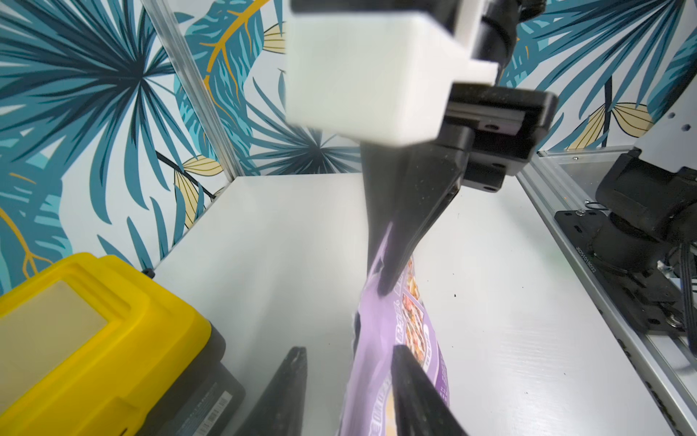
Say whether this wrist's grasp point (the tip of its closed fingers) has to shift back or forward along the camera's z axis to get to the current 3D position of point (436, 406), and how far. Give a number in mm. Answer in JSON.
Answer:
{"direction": "back", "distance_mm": 31}

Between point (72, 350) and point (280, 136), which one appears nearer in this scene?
point (72, 350)

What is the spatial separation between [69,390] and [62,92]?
44.9cm

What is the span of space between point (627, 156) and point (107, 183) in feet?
2.484

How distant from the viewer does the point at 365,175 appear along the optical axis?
127mm

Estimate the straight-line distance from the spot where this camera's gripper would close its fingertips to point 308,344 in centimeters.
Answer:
25.9

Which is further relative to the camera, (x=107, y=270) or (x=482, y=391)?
(x=482, y=391)

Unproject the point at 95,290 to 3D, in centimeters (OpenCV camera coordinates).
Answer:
(-20.8, 5.7, 20.0)

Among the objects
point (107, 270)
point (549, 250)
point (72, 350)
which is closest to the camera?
point (72, 350)

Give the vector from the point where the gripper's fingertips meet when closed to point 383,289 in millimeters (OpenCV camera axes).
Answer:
(19, -14, 36)

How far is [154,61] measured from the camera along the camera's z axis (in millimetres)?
510

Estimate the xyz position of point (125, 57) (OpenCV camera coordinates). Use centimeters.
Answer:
(-41.9, -28.0, 45.7)

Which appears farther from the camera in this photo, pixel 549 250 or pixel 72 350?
pixel 549 250

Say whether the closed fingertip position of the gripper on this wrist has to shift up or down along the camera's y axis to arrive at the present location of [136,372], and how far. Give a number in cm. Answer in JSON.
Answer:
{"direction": "down", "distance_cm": 4.9}

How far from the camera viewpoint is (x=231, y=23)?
1.680 feet

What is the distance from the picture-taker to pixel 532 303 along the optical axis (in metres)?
0.328

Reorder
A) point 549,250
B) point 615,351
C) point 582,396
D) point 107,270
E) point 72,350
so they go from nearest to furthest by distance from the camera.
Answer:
point 72,350 → point 107,270 → point 582,396 → point 615,351 → point 549,250

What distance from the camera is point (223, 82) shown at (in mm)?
588

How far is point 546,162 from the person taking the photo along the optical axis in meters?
0.555

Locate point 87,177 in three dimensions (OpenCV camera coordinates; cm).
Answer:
(-42.7, -6.0, 39.9)

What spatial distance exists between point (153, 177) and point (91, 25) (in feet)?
0.805

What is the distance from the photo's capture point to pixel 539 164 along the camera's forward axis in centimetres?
55.2

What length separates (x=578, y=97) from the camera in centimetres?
50.9

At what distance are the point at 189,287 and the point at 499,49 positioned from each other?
505mm

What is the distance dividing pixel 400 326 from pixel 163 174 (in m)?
0.596

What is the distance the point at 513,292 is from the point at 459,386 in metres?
0.153

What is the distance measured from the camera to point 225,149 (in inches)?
26.70
